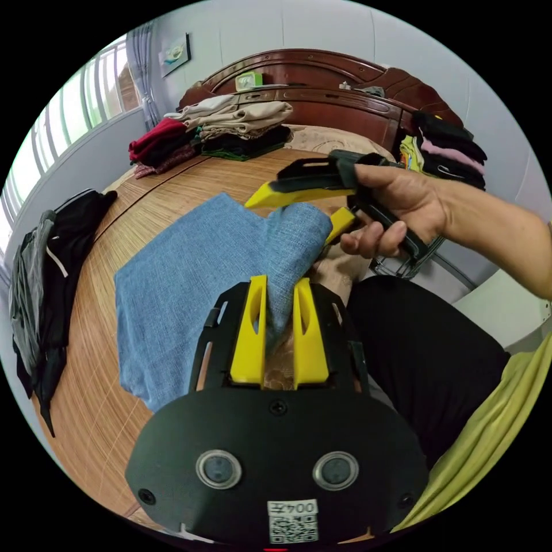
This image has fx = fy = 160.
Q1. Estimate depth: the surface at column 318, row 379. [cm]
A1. Its depth is about 6.1 cm.

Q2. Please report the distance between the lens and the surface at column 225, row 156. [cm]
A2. Maybe 67.3 cm.

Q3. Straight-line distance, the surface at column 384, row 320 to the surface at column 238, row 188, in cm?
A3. Around 54.4 cm, point to point.

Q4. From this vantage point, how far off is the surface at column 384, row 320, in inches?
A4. I'd estimate 9.2 in.

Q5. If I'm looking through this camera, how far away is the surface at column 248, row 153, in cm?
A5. Around 62.6 cm.

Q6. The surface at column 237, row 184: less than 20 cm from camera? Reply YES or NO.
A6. NO

